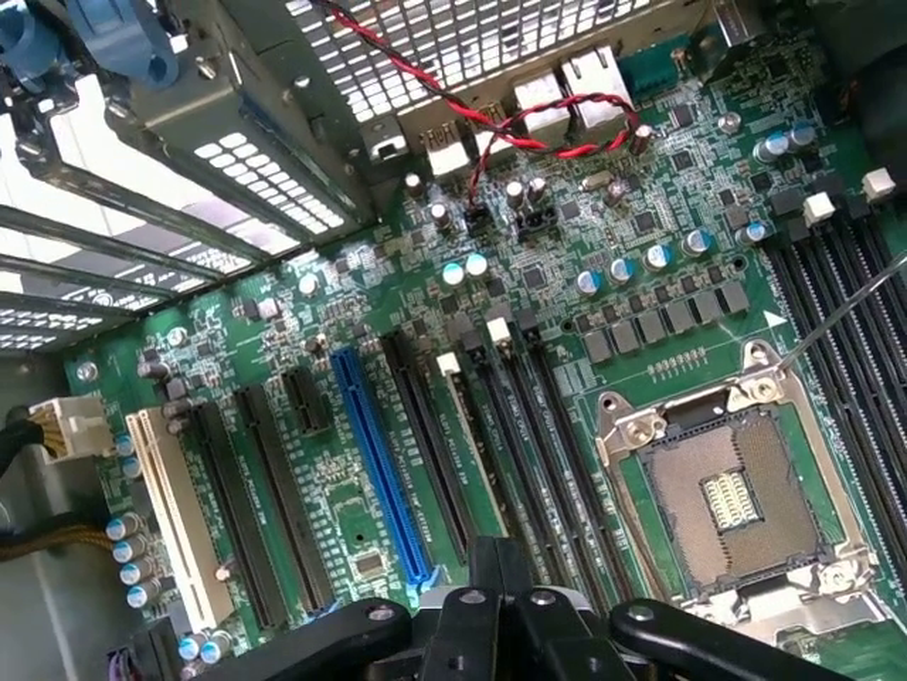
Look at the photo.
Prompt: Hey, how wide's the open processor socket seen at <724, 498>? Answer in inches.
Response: 3.0

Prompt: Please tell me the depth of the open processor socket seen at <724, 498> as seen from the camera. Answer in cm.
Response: 20.2

